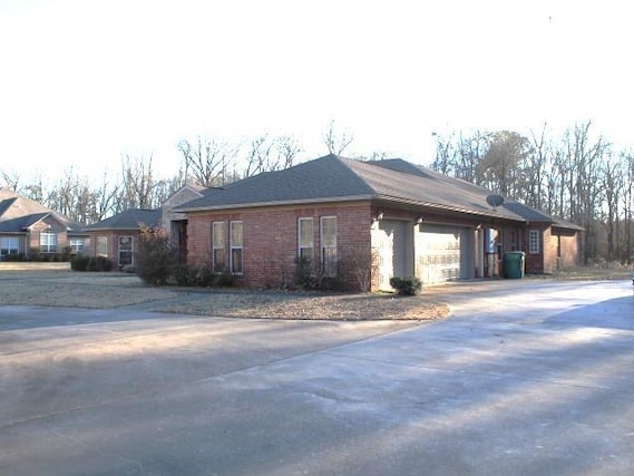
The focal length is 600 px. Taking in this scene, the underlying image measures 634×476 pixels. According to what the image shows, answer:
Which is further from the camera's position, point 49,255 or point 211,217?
point 49,255

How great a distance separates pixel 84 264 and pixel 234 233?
18213 mm

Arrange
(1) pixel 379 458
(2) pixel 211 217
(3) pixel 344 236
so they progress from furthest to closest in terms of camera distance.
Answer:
(2) pixel 211 217 → (3) pixel 344 236 → (1) pixel 379 458

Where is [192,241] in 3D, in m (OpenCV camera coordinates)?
(-4.67, 0.13, 22.40)

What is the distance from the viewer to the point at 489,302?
1566 cm

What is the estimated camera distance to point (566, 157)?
55.4 metres

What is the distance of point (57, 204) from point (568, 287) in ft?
232

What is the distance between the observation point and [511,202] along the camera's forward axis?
3556 centimetres

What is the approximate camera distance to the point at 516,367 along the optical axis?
315 inches

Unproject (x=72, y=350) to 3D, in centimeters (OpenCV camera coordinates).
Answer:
(-379, 175, 923)

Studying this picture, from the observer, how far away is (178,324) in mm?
11993

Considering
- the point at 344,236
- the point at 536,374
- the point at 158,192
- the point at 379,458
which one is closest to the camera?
the point at 379,458

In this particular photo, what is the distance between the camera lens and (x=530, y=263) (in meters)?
32.2

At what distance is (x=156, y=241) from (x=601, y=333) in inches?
607

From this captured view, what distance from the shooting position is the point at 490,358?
8.61 meters

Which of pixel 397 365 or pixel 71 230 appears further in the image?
pixel 71 230

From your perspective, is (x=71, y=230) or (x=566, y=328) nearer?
(x=566, y=328)

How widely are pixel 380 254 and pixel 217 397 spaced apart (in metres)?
12.8

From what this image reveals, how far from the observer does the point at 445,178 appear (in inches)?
1326

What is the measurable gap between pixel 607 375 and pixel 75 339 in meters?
8.23

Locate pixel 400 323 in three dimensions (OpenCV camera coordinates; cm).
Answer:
(167, 172, 1209)

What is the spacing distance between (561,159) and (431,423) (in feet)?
180

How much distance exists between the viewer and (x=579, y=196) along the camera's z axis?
5438 cm
